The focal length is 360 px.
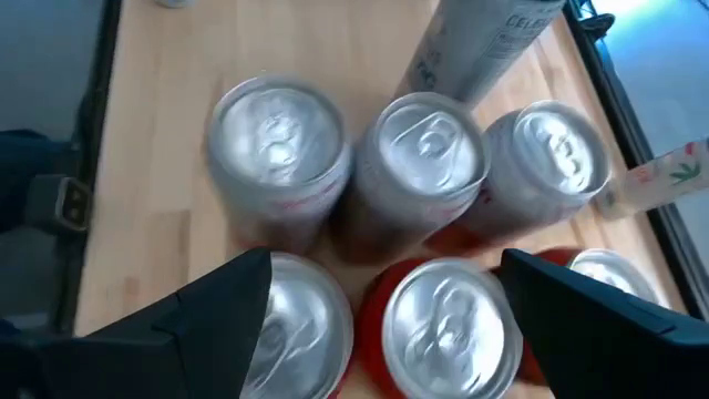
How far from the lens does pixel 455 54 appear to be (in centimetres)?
20.3

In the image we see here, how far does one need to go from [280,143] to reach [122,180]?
1.078ft

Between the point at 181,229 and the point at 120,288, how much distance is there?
0.077 meters

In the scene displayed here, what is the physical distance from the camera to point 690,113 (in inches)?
79.65

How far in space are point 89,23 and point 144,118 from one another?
160 mm

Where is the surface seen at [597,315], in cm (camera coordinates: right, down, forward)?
(4.6, 2.3, 7.0)

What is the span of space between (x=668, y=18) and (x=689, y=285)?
2730mm

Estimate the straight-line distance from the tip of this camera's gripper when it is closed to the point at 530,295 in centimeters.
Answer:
3.8

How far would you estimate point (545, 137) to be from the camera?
18.0 centimetres

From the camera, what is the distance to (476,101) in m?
0.237

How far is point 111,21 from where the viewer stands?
17.75 inches

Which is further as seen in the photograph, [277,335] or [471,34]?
[471,34]

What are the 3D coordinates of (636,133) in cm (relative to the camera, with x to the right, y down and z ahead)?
(44.0, -10.4, 56.9)

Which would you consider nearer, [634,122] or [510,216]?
[510,216]

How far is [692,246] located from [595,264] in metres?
0.514

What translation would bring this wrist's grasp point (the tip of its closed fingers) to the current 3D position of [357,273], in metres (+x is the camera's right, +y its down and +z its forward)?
(-0.014, 0.034, 0.144)

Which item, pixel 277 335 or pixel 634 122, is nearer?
pixel 277 335

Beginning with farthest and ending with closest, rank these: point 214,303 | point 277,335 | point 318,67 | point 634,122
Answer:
1. point 634,122
2. point 318,67
3. point 277,335
4. point 214,303

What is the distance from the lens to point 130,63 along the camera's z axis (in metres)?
0.435

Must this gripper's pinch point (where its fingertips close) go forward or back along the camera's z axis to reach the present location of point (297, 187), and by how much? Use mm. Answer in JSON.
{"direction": "forward", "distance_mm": 31}

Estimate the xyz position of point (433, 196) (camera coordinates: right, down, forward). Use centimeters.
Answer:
(3.1, -0.1, 15.5)

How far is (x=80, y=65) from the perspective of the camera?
0.426m

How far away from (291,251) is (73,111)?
1.222ft

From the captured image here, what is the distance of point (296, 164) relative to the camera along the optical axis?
14.3cm

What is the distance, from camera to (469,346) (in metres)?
0.130

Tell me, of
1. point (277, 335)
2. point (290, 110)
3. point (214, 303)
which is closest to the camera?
point (214, 303)

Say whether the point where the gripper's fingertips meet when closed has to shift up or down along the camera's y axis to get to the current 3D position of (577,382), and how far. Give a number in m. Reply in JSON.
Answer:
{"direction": "down", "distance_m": 0.021}
